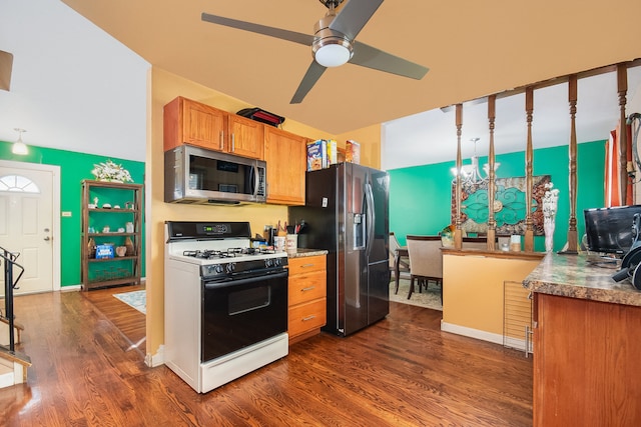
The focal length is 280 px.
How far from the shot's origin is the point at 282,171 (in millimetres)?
2871

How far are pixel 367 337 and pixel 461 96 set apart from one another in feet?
8.53

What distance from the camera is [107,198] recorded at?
518 centimetres

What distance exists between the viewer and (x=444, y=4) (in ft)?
5.41

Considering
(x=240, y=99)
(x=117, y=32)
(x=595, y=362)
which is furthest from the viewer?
(x=240, y=99)

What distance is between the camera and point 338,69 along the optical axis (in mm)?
2363

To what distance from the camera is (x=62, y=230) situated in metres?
4.81

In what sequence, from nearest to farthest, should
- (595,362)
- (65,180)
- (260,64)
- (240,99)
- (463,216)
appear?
(595,362) → (260,64) → (240,99) → (65,180) → (463,216)

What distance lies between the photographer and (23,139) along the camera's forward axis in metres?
4.29

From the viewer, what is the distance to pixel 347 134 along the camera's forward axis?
13.0ft

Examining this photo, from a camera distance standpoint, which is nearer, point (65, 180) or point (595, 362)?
point (595, 362)

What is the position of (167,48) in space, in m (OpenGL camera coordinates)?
(-1.11, 1.20, -2.05)

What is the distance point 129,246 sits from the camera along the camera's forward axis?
5297mm

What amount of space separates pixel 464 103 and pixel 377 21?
1731 mm

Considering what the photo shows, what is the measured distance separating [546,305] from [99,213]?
6.35 m

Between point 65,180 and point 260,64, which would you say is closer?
point 260,64

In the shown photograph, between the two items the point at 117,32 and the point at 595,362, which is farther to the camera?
the point at 117,32

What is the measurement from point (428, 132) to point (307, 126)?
2.06 m

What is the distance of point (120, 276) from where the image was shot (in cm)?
518

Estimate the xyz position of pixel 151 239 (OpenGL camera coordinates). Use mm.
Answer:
(-1335, -206, -2238)

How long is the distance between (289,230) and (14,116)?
3.72 meters

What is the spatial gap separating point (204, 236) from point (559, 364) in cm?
238

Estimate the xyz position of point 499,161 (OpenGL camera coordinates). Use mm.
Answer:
(3718, 1083, -5883)
